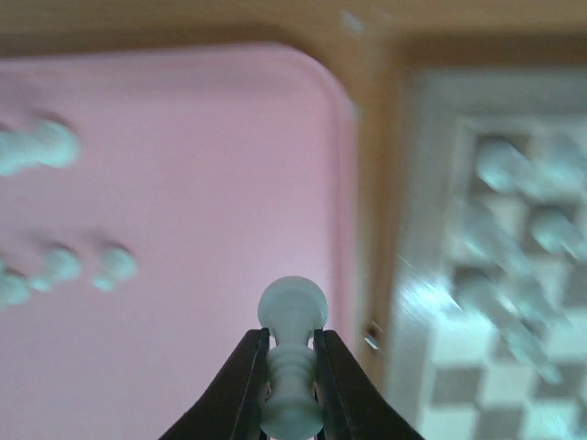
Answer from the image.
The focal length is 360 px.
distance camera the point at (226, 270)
18.8 centimeters

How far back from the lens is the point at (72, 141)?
15.9 centimeters

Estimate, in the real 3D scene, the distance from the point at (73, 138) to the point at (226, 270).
9.4 centimeters

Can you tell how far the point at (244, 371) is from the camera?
6.8 centimeters

